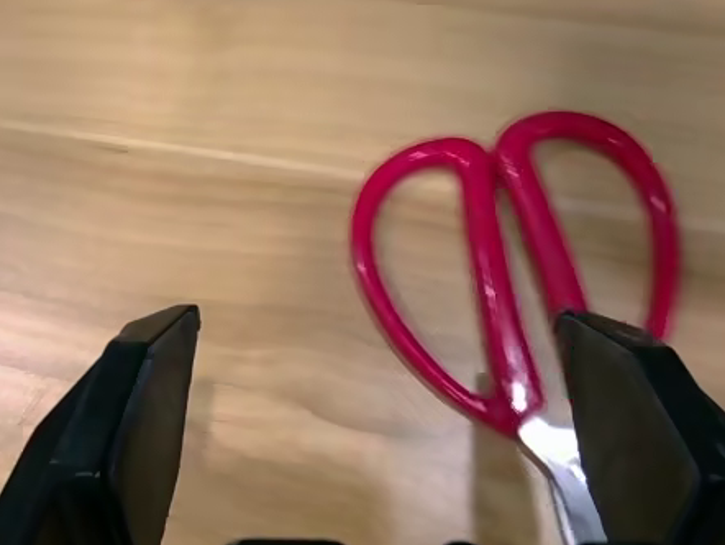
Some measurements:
Please report the distance between the lens and the spot at pixel (20, 330). Report lengths in cm. Roughly is fine. Tell me briefly. -> It's roughly 18 cm from the lens.
Tell me how far into the scene the spot at pixel (71, 250) sits, measured from the camera. Report lengths in cm. Roughly is fine. Tell me briefly. -> Depth: 19 cm.
Does the spot at pixel (437, 224) fall at a range of less than 10 cm from the camera? -> No.
Work out how far the spot at pixel (143, 457) is from the camera's viewpoint. Report lengths in cm. Roughly is fine. Tell me briefly. -> It's 9 cm away.
Estimate how far from the lens the spot at pixel (364, 204) is. Report lengths in cm. Roughly is fine. Tell me briefly. -> Approximately 18 cm.
Give me the direct distance from the spot at pixel (381, 478) to the spot at pixel (364, 204). Report lengths in cm. Roughly is fine. Tell me briefly. -> Estimated: 7 cm.
